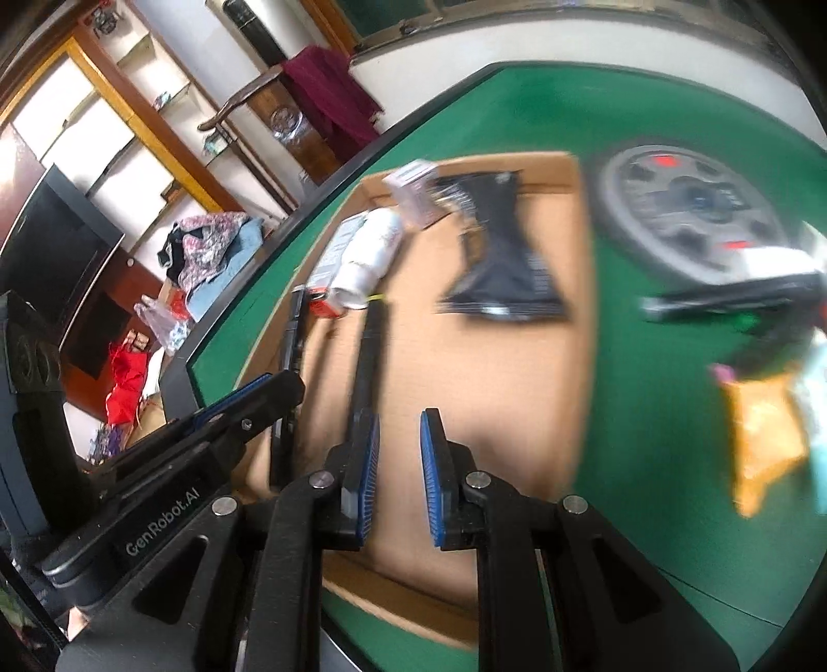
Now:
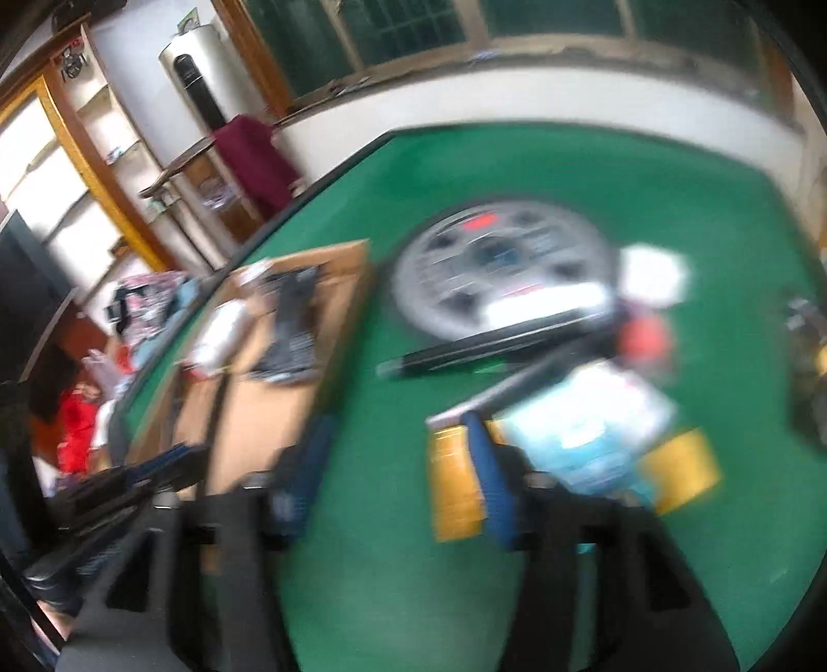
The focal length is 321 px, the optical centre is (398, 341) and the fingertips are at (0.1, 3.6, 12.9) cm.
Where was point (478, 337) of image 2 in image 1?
[746, 284]
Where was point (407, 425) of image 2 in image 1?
[680, 377]
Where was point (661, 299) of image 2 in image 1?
out of view
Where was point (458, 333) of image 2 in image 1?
[707, 277]
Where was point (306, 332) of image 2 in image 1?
[528, 251]
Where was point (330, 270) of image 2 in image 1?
[524, 182]
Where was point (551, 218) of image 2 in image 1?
[725, 174]
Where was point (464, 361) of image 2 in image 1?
[728, 310]
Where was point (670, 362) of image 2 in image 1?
out of view
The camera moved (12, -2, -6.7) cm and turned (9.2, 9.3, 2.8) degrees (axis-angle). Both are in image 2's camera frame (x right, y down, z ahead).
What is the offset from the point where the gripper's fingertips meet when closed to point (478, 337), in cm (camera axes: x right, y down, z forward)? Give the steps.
Same point in image 1: (746, 284)
Lens distortion: too large to triangulate
Depth by eye ≈ 19.0 cm
Right of the camera ≈ 4.9 cm
Down from the camera ≈ -0.2 cm
Offset = (right, down, depth) - fingertips = (4.9, -0.2, 19.0) - (0.1, 3.6, 12.9) = (4.8, -3.8, 6.1) cm
Would the fingertips close on that exact spot? no
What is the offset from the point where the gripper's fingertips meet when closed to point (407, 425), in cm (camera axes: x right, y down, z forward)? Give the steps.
Same point in image 1: (680, 377)
Lens distortion: too large to triangulate
Depth by eye ≈ 20.3 cm
Right of the camera ≈ 0.6 cm
Down from the camera ≈ 5.5 cm
Offset = (right, down, depth) - fingertips = (0.6, 5.5, 20.3) - (0.1, 3.6, 12.9) = (0.5, 1.9, 7.4) cm
Would the fingertips close on that exact spot? no
